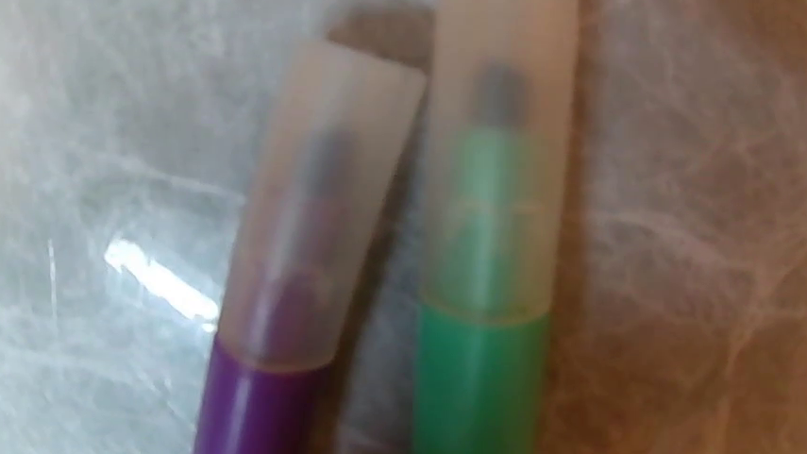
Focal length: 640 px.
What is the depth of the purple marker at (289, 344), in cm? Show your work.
Real span: about 1.5 cm
Endpoints: (219, 321), (332, 359)
Span in the image = sqrt((332 - 219)^2 + (359 - 321)^2) = 119 px
Distance from the camera = focal length * real span / span in the image = 640 * 1.5 / 119 = 8.1 cm
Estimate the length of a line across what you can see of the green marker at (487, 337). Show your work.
Real span: about 1.5 cm
Endpoints: (419, 331), (546, 343)
Span in the image = sqrt((546 - 419)^2 + (343 - 331)^2) = 128 px
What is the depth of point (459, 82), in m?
0.069
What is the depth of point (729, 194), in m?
0.078
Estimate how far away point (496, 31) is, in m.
0.067
